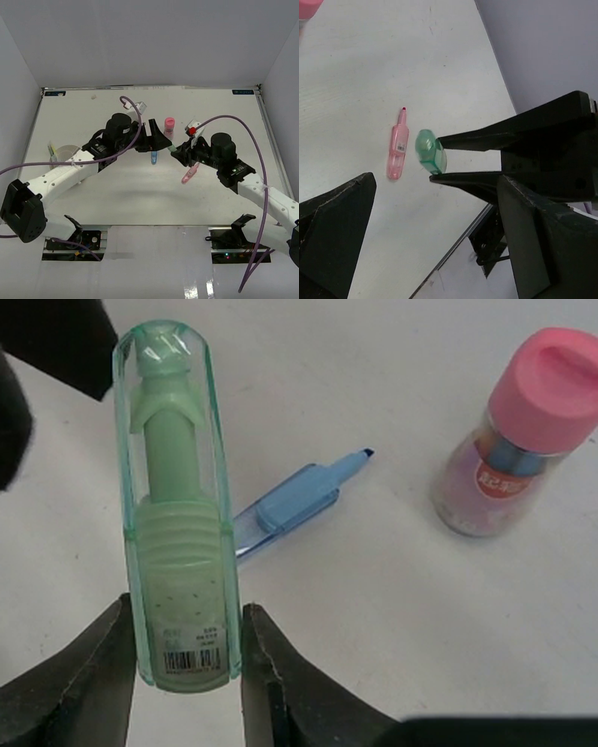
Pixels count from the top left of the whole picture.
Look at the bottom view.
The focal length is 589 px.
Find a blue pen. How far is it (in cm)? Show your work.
Location: (299, 500)
Edges: (287, 478), (313, 517)
Apparent size = √((313 − 287)² + (517 − 478)²) = 47 px
Real size ≈ 2.7 cm
Distance = focal length × real size / apparent size = 589 × 2.7 / 47 = 33.8 cm
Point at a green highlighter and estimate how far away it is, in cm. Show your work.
Location: (174, 529)
Edges: (162, 320), (191, 691)
Apparent size = √((191 − 162)² + (691 − 320)²) = 372 px
Real size ≈ 8.4 cm
Distance = focal length × real size / apparent size = 589 × 8.4 / 372 = 13.3 cm
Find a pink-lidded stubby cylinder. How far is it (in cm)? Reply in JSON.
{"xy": [531, 431], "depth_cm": 23.2}
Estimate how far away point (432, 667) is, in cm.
30.4
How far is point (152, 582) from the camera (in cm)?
13.5
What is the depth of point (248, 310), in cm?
40.2
